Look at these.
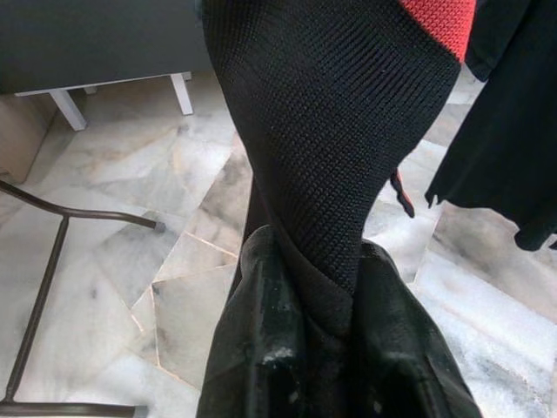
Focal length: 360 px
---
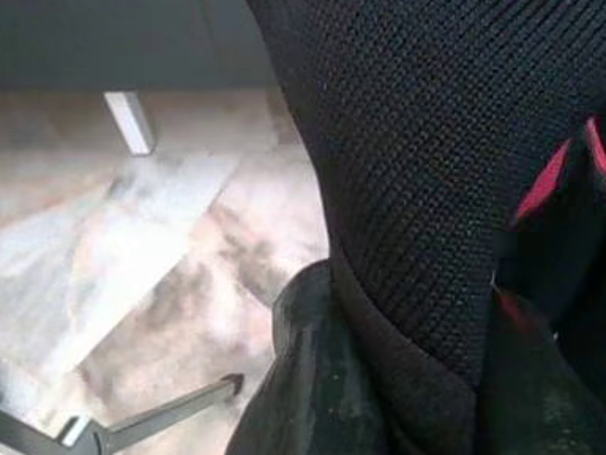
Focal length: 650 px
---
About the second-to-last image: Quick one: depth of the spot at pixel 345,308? ~6.2 cm
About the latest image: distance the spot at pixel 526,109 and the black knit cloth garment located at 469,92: ~0.6 cm
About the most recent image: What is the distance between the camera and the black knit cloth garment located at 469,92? ~6.0 cm
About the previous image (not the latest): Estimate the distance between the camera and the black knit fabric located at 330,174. ~6.2 cm
